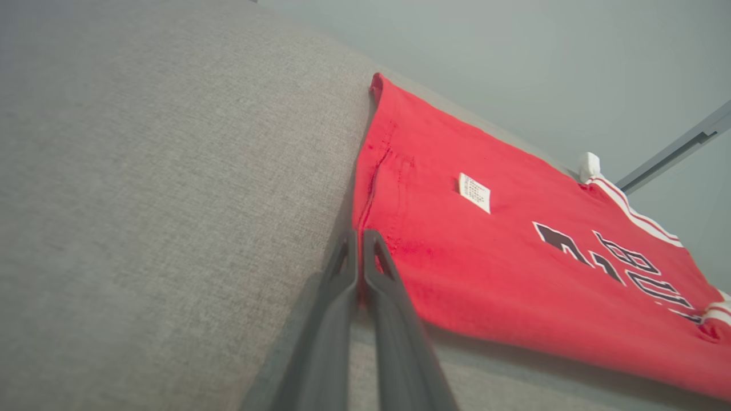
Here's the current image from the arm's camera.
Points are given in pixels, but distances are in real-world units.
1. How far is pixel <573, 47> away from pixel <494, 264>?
23.2 inches
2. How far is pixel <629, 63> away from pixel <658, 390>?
24.1 inches
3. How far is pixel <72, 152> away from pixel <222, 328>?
3.9 inches
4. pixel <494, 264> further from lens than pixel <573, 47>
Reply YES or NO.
NO
